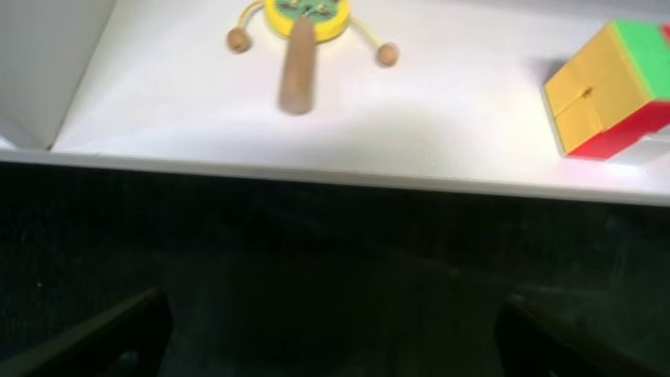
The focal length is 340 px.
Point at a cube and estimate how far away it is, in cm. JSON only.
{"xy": [612, 89], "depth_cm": 15.6}
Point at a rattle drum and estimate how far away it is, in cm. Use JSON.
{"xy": [298, 42], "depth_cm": 18.7}
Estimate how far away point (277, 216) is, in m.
0.25
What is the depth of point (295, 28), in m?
0.19
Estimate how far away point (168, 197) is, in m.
0.24
